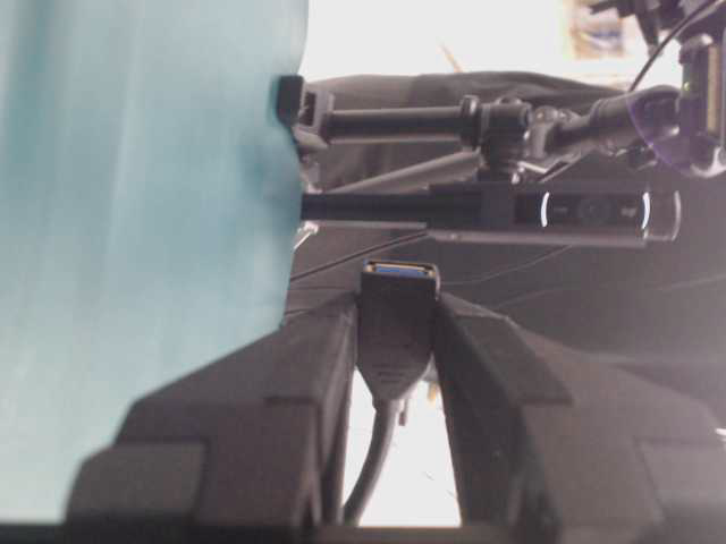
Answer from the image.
The camera depth at the surface at 285,164 is 53 centimeters.
The surface at 539,127 sits 54 centimeters from the camera.
Of the surface at 93,261 and the surface at 284,353, the more distant from the viewpoint is the surface at 93,261.
As the crow flies, the surface at 518,234 to the surface at 193,345 is 22 centimeters.
From where the picture was taken, the surface at 518,234 is about 47 centimeters away.
From where the picture was taken, the surface at 193,345 is about 43 centimeters away.
The distance from the camera to the surface at 202,338 is 44 centimeters.
